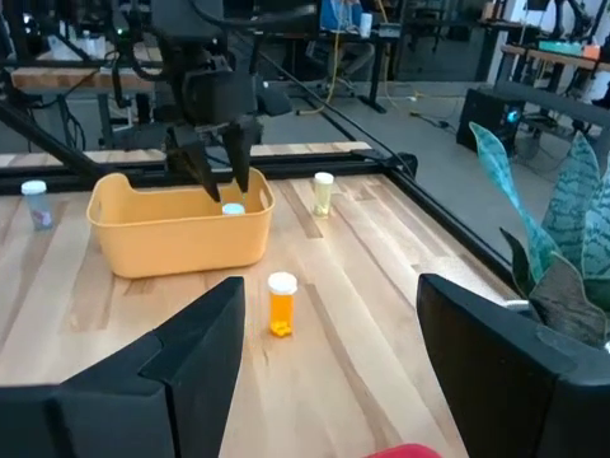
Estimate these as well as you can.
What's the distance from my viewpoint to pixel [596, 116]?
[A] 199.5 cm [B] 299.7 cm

B

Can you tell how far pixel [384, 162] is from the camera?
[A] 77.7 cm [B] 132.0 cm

A

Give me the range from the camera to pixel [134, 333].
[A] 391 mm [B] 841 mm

A

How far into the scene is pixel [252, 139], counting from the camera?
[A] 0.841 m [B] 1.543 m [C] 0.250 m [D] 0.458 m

D

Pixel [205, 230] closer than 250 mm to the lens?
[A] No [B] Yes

A

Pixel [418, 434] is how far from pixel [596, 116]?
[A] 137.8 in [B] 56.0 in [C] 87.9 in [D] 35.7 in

A

